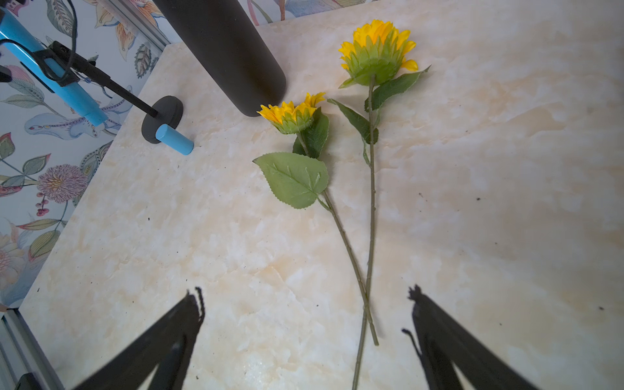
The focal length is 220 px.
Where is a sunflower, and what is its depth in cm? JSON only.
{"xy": [375, 53], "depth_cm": 25.6}
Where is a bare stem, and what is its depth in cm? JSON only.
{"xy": [371, 126], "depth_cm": 26.6}
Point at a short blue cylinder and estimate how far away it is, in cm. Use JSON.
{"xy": [167, 134], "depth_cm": 38.2}
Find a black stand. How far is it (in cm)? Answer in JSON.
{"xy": [165, 111], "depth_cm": 48.1}
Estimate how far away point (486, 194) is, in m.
0.21
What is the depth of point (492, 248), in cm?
19.7
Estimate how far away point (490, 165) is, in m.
0.22
